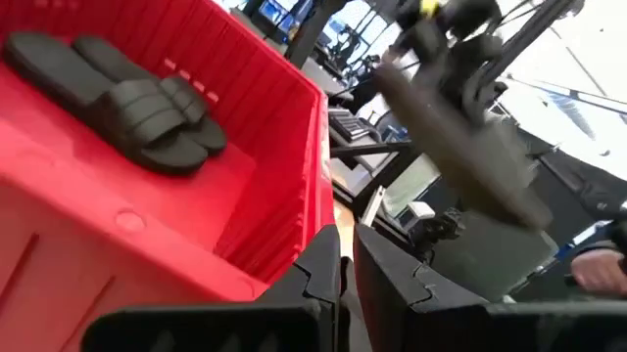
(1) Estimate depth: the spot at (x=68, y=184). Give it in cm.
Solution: 10.6 cm
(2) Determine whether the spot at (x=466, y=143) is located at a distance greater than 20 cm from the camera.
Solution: yes
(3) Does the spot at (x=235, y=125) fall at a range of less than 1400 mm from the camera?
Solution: yes
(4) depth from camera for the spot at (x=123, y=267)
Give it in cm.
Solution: 11.2 cm
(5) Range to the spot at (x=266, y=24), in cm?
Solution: 123.1 cm
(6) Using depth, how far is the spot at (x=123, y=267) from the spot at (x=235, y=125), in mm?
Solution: 553 mm
